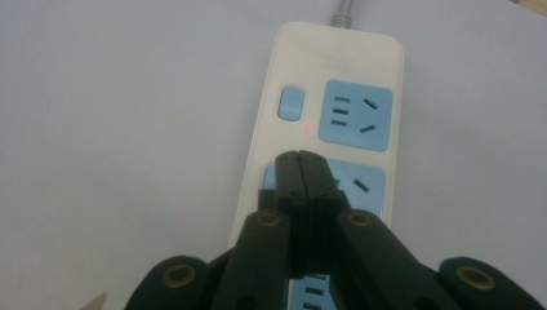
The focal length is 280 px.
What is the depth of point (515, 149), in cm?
16.9
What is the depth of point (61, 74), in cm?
18.3
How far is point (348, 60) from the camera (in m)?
0.152
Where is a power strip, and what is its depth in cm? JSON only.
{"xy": [336, 71], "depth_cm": 15.0}
